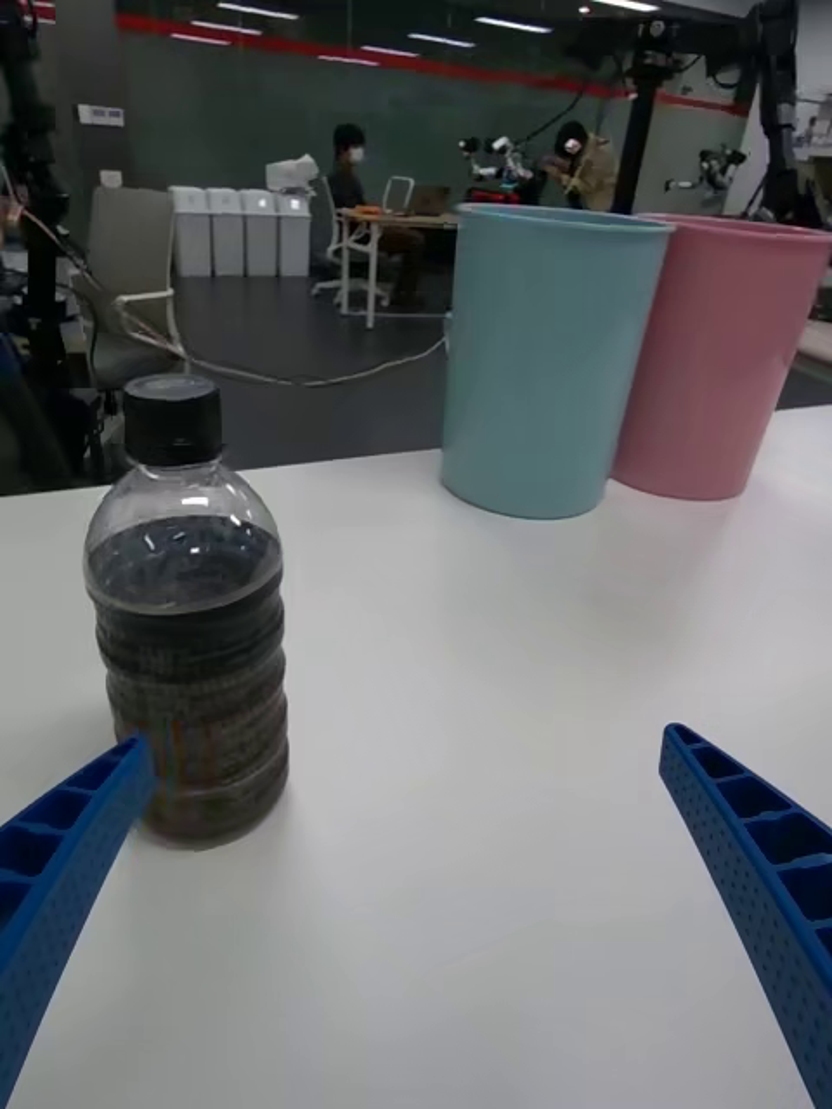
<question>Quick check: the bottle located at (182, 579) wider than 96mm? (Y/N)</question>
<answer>N</answer>
